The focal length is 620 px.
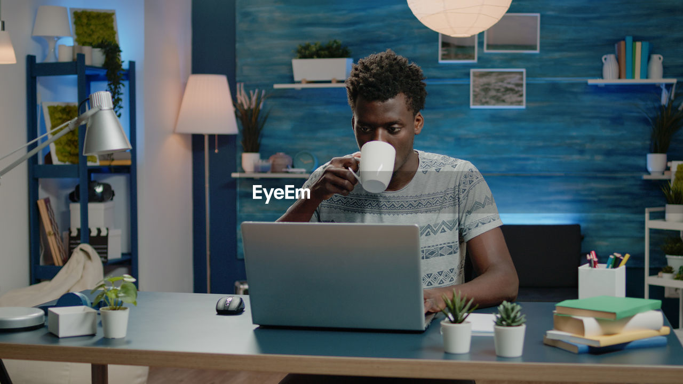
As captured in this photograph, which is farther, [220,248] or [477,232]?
[220,248]

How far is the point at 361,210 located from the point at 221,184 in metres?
2.59

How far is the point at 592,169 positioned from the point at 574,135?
23 cm

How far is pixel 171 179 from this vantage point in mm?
3773

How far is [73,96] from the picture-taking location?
3.31m

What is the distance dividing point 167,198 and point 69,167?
0.80 m

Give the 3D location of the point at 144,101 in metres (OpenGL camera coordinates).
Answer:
(-1.08, 0.49, -3.40)

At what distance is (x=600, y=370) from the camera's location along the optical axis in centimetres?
96

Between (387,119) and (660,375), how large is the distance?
847 millimetres

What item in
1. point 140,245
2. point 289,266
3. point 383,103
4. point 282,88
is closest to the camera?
point 289,266

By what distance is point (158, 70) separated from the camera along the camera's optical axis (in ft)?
11.7

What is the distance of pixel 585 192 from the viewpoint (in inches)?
150

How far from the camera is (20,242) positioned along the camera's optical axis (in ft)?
9.59

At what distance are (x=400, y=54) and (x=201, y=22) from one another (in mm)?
1335

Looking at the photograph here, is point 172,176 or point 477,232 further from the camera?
point 172,176

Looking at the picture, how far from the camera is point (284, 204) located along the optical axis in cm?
417

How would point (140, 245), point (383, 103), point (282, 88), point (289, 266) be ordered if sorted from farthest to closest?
point (282, 88), point (140, 245), point (383, 103), point (289, 266)

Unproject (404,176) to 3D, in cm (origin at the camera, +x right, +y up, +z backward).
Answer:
(17, 4, -171)

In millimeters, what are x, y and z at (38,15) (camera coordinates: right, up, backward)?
(-1434, 835, -2941)

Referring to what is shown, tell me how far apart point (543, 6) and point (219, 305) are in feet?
10.3

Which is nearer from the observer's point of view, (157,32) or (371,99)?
(371,99)

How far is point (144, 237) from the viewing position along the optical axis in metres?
3.45

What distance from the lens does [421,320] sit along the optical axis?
113 centimetres
